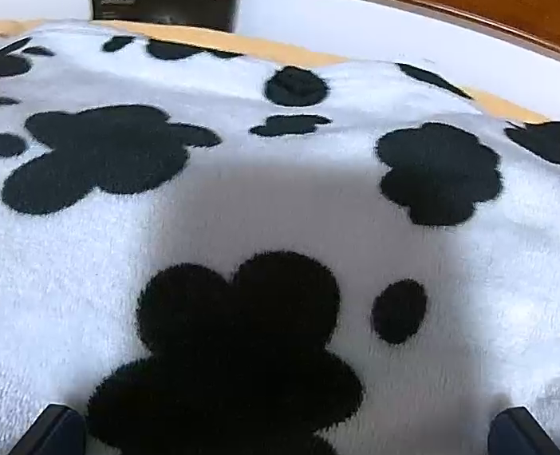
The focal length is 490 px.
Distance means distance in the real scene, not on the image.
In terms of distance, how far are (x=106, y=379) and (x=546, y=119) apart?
34.8 centimetres

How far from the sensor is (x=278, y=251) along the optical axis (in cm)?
15.0

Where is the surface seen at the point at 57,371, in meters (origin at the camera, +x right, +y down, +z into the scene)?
(-0.059, 0.037, 0.117)

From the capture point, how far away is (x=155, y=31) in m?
0.362

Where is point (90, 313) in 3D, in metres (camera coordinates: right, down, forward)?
(-0.053, 0.023, 0.130)

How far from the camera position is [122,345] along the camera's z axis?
125 mm

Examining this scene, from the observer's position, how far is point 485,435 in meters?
0.110

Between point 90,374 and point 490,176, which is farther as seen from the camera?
point 490,176

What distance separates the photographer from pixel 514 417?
0.099 m

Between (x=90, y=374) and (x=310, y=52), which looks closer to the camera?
(x=90, y=374)

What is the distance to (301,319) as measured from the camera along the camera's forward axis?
0.442ft

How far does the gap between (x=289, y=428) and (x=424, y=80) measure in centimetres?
21.3

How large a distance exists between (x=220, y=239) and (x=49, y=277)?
0.054m

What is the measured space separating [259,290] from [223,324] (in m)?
0.015

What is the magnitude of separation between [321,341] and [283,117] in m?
0.130

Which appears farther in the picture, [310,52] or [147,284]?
[310,52]

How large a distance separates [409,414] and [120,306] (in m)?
0.084

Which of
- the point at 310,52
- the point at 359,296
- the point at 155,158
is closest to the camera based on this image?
the point at 359,296

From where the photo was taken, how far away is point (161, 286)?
13.7cm

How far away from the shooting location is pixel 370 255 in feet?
0.499

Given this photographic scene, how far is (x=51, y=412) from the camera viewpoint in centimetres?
9.8

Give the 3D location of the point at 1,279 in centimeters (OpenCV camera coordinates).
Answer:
(-8.4, 1.4, 13.1)

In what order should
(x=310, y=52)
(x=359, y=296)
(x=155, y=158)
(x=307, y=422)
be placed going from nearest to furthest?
(x=307, y=422) → (x=359, y=296) → (x=155, y=158) → (x=310, y=52)
